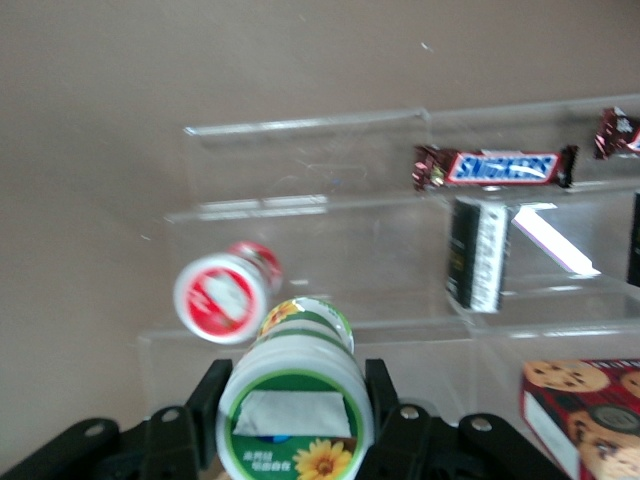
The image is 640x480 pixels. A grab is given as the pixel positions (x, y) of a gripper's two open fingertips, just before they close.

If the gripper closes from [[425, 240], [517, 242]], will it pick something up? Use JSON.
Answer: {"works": true}

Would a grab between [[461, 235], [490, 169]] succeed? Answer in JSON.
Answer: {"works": false, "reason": "finger_hits_object"}

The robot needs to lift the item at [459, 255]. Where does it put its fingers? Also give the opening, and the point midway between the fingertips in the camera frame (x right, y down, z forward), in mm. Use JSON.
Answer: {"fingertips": [[424, 283], [518, 233]], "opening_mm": 78, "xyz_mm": [109, 13, 287]}

